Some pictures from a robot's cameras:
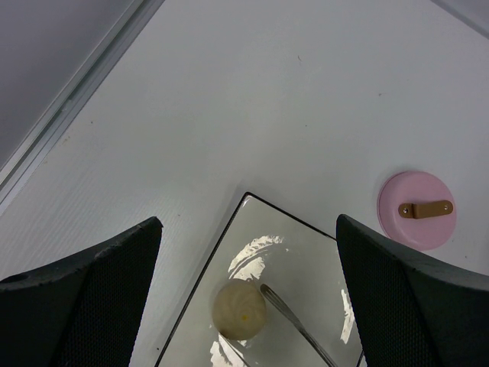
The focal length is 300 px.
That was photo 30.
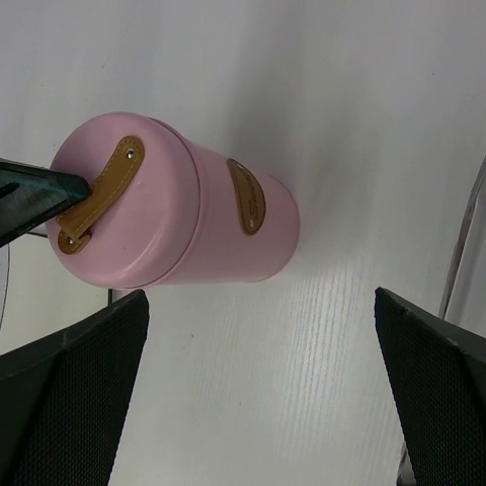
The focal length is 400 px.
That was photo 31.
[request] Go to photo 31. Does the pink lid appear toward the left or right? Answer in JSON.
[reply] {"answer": "left"}
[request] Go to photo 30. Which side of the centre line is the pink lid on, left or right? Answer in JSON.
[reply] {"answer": "right"}
